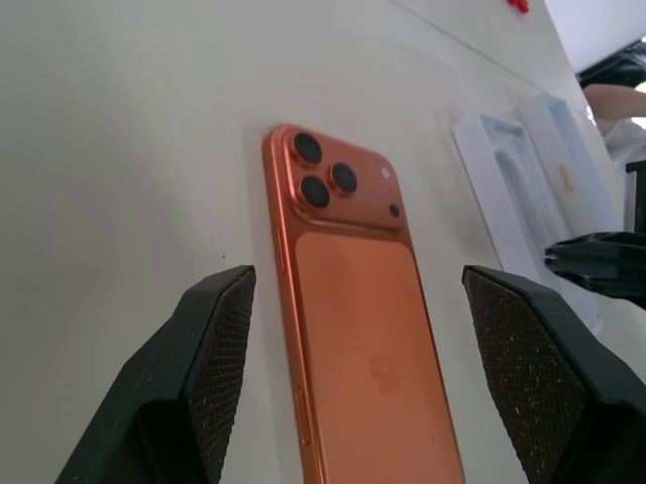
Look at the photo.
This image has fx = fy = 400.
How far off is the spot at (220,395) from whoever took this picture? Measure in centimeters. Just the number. 7.3
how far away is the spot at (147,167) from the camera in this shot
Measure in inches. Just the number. 4.9
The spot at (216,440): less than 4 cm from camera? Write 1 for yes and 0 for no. 0
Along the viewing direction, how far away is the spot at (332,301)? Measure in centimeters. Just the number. 14.6
